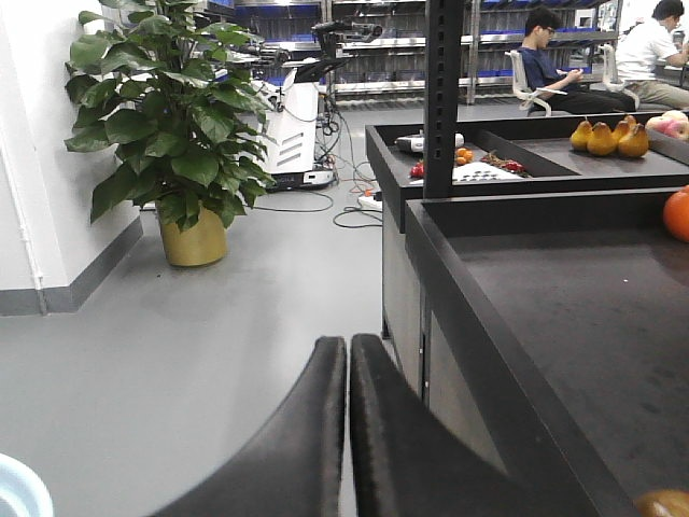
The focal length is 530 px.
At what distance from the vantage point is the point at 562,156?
150.8 centimetres

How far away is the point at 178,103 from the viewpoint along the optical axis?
7.406 feet

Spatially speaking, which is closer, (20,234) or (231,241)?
(20,234)

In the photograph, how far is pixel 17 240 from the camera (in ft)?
6.782

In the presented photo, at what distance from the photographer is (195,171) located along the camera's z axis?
2.143m

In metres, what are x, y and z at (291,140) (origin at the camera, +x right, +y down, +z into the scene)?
(-0.335, -0.672, 3.545)

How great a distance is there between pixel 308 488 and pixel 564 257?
899 mm

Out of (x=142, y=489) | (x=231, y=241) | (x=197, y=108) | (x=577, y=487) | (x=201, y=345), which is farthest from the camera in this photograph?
(x=231, y=241)

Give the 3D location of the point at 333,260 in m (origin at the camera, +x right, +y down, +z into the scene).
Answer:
(-0.041, 0.092, 2.599)

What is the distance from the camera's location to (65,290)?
2155 mm

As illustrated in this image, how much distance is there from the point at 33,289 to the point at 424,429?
2409 millimetres

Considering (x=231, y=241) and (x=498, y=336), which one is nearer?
(x=498, y=336)

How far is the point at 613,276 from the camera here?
817 mm

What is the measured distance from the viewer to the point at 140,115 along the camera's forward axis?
2.166 m

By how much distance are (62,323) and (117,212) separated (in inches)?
28.53

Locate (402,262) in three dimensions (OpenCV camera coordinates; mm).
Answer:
(162, 56, 1423)

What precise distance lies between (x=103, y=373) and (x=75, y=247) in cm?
68.7

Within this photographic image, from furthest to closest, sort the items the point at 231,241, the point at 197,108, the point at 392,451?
the point at 231,241
the point at 197,108
the point at 392,451

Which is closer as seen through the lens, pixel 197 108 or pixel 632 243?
pixel 632 243

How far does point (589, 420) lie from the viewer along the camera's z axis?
0.500 m

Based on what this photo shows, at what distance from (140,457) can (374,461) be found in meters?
1.549

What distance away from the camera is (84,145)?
2.071m

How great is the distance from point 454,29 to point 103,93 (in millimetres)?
1672
